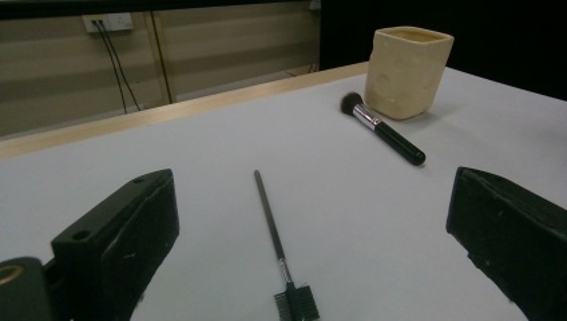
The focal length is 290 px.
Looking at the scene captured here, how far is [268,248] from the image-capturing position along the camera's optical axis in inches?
9.16

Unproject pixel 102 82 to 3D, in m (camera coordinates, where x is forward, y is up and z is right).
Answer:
(1.271, 0.347, -0.802)

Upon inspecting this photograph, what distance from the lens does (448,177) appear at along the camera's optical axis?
0.312 meters

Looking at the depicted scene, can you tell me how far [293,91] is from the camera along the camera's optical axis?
492 mm

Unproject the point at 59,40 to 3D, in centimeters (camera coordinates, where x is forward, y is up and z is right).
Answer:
(111.4, 46.5, -86.9)

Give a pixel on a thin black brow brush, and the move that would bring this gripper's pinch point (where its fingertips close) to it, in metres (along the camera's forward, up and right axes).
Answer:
(278, 253), offset (0.113, -0.065, -0.014)

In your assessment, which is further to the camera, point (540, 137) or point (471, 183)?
point (540, 137)

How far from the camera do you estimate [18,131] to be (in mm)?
1174

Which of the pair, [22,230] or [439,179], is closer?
[22,230]

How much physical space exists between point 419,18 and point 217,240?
1.121 meters

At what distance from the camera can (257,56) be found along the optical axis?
1679 millimetres

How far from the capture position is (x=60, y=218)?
0.826 feet

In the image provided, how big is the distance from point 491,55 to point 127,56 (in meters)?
1.391

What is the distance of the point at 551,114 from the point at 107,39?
1448 millimetres

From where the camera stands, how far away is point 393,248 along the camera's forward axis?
235 mm

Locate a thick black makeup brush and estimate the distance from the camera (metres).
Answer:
(383, 126), 0.369 metres

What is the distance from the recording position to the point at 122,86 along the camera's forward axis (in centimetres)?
132.9

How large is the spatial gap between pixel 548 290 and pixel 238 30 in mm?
1677

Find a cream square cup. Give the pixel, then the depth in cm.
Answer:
[407, 62], 36.3 cm

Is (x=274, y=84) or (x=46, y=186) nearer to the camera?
(x=46, y=186)
